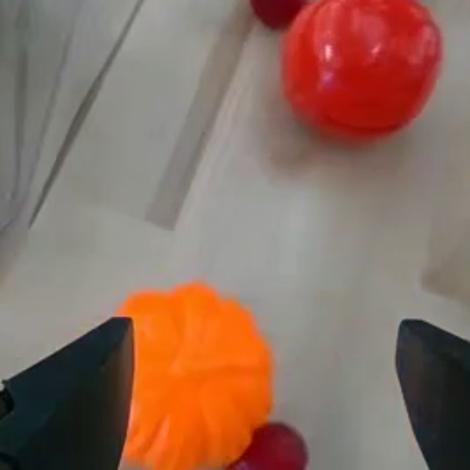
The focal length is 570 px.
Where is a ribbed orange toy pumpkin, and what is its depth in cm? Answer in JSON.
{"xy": [198, 377], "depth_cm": 14.3}
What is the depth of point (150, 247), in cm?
19.0
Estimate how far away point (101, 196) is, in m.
0.19
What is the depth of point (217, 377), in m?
0.14
